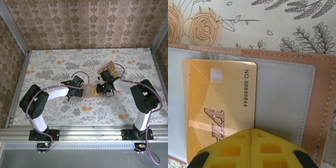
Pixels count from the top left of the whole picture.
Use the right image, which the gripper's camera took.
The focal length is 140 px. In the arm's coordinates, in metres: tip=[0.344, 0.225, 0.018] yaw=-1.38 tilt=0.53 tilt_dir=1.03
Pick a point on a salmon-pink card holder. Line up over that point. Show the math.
Salmon-pink card holder: at (327, 105)
Going straight down, the gripper lands at: (251, 134)
Error right in the picture ≈ 0.045 m
Error up in the picture ≈ 0.024 m
Picture right, in the arm's axes = (cos(yaw), sin(yaw)) = (cos(-1.38), sin(-1.38)) = (0.190, -0.982)
Picture up, in the arm's axes = (-sin(yaw), cos(yaw)) = (0.982, 0.190)
Move = error right × picture right + error up × picture up = 0.045 × (0.190, -0.982) + 0.024 × (0.982, 0.190) = (0.032, -0.040) m
Target = tip + move = (0.344, 0.225) + (0.032, -0.040) = (0.376, 0.185) m
Distance to move = √(0.032² + (-0.040)²) = 0.051 m
Lined up already (within 0.02 m)? 0.051 ≥ 0.02, so no
